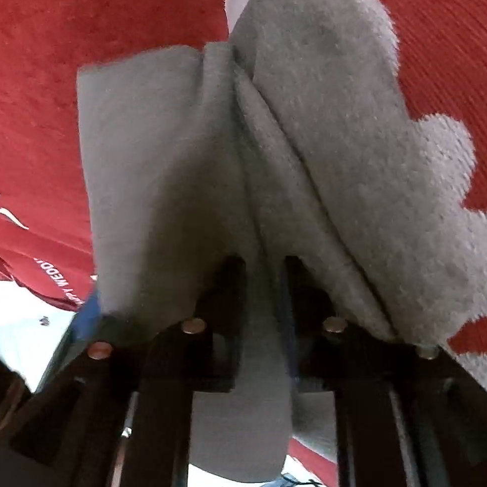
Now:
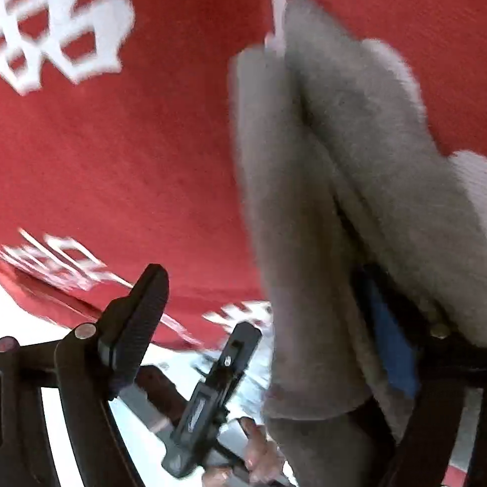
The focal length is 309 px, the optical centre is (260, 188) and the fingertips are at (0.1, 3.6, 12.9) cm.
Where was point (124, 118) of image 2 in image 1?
[59, 23]
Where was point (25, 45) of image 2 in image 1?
out of view
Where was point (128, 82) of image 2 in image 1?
out of view
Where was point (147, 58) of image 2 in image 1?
out of view
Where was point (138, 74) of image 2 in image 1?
out of view
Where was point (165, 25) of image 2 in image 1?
out of view
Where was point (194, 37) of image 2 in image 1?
out of view
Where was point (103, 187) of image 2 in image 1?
[12, 98]
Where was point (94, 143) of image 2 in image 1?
[19, 46]
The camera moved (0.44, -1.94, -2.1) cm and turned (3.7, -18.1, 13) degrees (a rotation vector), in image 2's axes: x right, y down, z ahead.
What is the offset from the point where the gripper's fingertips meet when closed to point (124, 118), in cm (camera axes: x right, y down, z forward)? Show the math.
In image 1: (59, 23)
Lens distortion: too large to triangulate
Depth by eye: about 23.1 cm
Right of the camera: about -11.2 cm
Down from the camera: about -5.8 cm
Offset = (right, down, depth) - fingertips = (-11.2, -5.8, 23.1) - (0.1, 3.6, 12.9) = (-11.3, -9.4, 10.2) cm
Would the fingertips close on that exact spot? no
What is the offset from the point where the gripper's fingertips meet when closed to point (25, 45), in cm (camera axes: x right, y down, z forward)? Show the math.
In image 1: out of view, so can't triangulate
Depth by eye: about 15.9 cm
Right of the camera: about -17.4 cm
Down from the camera: about -10.6 cm
Offset = (right, down, depth) - fingertips = (-17.4, -10.6, 15.9) - (0.1, 3.6, 12.9) = (-17.5, -14.2, 3.0) cm
Would the fingertips close on that exact spot? no
